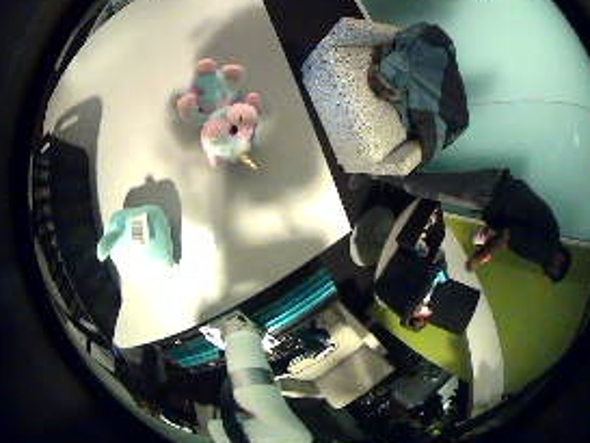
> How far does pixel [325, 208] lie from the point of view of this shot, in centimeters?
The camera is 32.4 centimeters from pixel [325, 208].
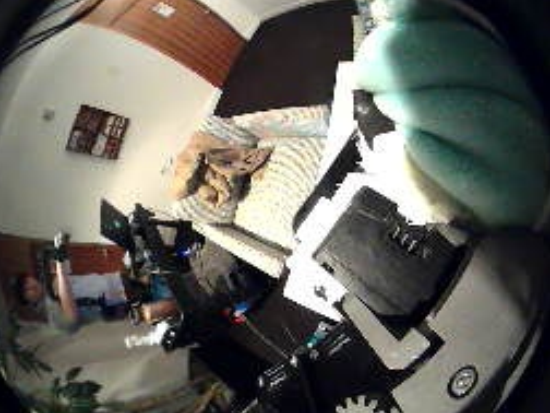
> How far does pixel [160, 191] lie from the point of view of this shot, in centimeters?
The camera is 197.0 centimeters from pixel [160, 191].
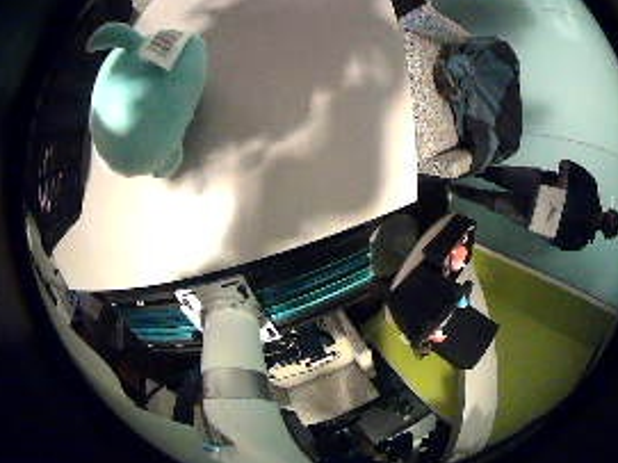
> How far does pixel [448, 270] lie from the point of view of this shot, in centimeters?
The camera is 92.0 centimeters from pixel [448, 270].
